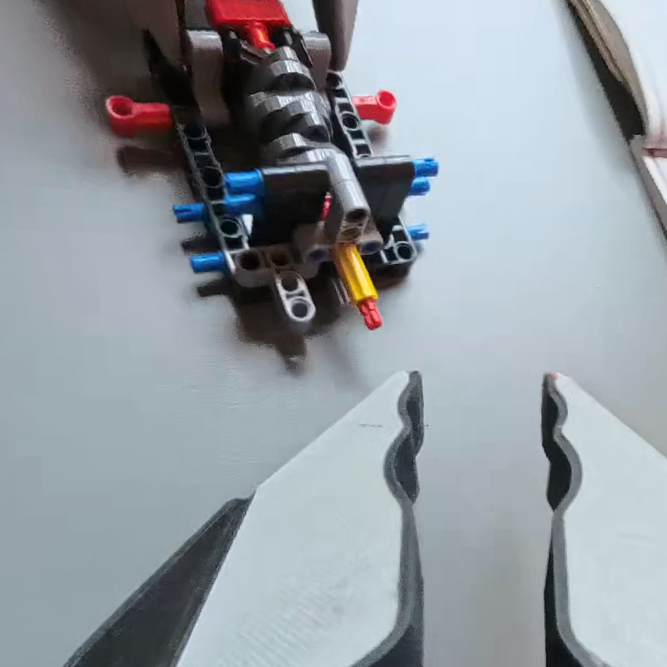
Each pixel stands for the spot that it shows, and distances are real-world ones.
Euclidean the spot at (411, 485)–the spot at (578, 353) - 113 millimetres.
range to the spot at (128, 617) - 79 millimetres.
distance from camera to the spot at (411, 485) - 111 millimetres.
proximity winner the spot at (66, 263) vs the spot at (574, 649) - The spot at (574, 649).
